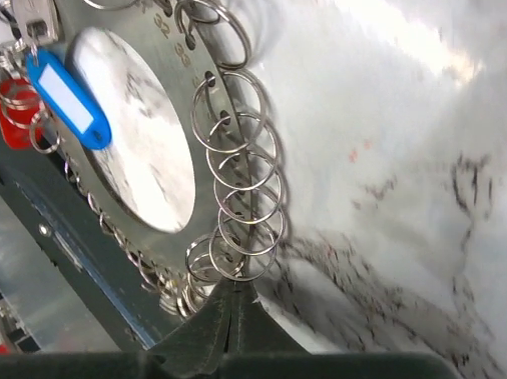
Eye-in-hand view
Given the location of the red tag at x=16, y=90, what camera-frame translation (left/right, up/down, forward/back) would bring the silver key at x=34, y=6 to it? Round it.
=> left 3 centimeters; down 2 centimeters; forward 4 centimeters
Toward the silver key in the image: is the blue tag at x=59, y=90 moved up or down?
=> up
